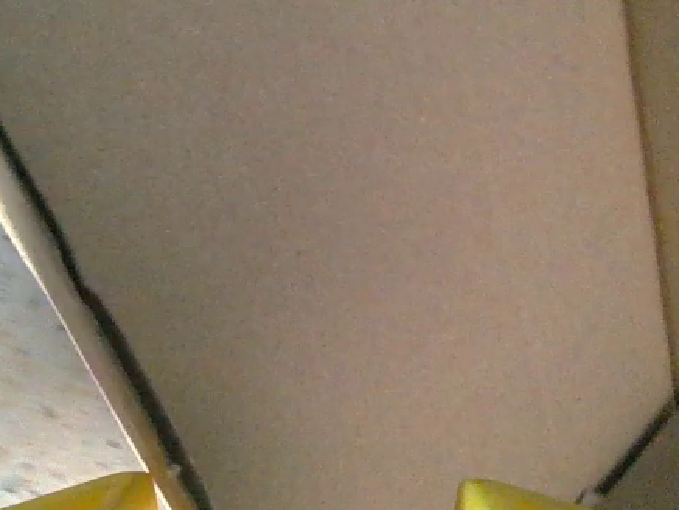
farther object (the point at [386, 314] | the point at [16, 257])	point at [386, 314]
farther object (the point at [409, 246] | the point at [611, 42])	point at [611, 42]
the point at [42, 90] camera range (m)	0.10
